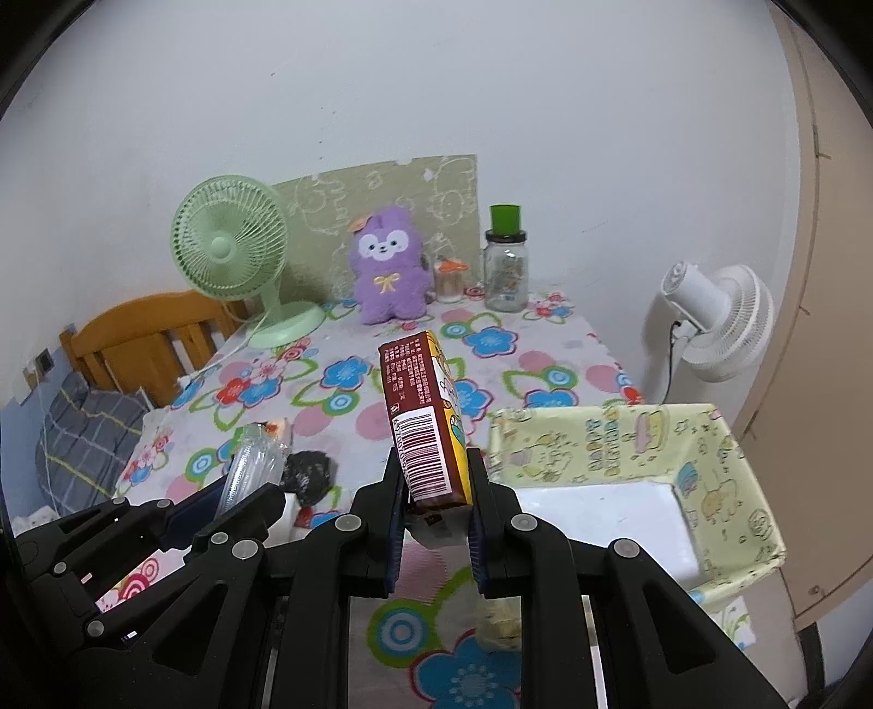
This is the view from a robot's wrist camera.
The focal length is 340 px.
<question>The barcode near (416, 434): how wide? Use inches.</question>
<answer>0.5 in</answer>
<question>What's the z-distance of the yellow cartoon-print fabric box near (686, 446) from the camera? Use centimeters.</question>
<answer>22.8 cm</answer>
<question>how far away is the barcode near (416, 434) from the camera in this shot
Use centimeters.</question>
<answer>10.1 cm</answer>
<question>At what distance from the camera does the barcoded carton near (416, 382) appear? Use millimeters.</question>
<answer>114 mm</answer>
